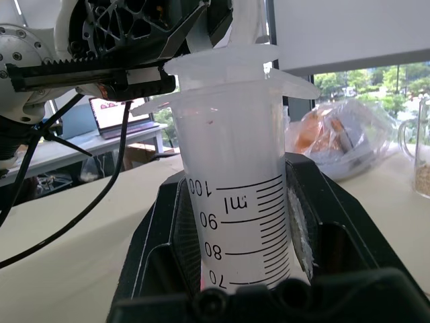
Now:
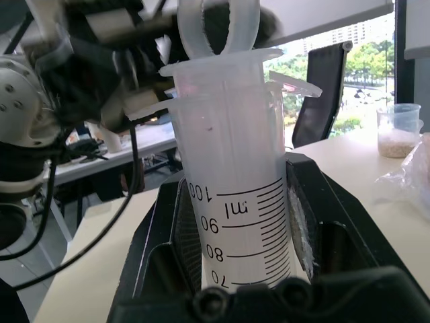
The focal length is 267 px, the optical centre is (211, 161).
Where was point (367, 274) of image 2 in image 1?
on the gripper
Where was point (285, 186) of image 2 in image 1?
on the gripper
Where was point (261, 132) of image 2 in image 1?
moved
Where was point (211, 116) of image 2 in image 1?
moved
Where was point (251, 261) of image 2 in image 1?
moved
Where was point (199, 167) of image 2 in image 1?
moved
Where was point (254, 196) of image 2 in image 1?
moved
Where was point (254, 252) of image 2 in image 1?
moved
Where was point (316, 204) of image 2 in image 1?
on the gripper
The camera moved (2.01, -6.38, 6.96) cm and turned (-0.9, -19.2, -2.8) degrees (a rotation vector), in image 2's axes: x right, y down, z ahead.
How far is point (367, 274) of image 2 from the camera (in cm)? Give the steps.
Match in image 1: it moves with the camera, so can't triangulate
Depth ≈ 5.5 cm
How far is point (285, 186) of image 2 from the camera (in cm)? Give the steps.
Match in image 1: it moves with the camera, so can't triangulate
Depth ≈ 8.0 cm
